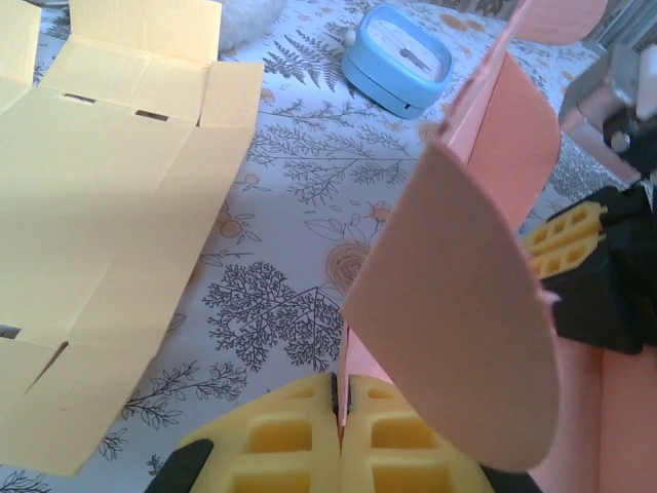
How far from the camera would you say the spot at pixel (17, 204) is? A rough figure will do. Somewhere near 19 cm.
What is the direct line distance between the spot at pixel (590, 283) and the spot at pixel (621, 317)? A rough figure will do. Just about 2 cm.
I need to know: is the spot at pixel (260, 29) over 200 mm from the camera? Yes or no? yes
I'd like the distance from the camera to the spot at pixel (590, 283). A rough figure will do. Approximately 17 cm.
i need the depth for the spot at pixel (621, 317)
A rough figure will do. Maybe 17 cm.
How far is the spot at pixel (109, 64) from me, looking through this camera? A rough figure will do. That's 25 cm.
